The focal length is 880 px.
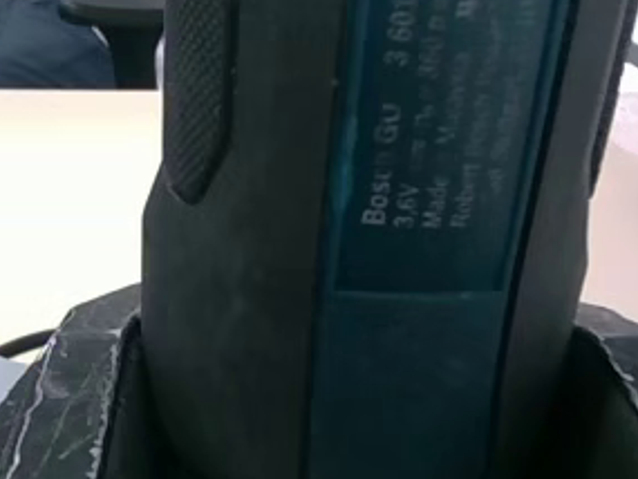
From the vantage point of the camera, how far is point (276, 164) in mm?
61

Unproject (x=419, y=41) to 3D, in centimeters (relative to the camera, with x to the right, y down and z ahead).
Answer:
(0.7, -1.3, 5.7)

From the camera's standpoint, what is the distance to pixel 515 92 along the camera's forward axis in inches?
2.35

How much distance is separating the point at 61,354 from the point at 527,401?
0.124 ft

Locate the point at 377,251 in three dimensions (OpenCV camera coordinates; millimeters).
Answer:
(4, 1, 62)

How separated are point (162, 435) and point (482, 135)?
0.04 metres

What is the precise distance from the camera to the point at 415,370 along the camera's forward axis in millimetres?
66

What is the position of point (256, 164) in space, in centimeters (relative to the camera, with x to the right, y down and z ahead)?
(-0.4, -0.5, 6.1)

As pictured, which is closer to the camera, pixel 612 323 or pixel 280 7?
pixel 280 7

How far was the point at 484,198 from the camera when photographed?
2.43 inches

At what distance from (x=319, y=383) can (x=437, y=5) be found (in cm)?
2.8

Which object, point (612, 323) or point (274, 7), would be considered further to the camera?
point (612, 323)

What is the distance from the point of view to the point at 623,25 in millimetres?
63

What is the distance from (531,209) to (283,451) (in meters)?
0.03

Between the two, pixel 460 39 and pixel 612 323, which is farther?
pixel 612 323

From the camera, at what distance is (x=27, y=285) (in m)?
0.42

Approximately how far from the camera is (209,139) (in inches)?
2.45

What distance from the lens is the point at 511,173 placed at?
6.2cm

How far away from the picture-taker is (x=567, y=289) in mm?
70

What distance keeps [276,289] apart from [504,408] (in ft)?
0.07
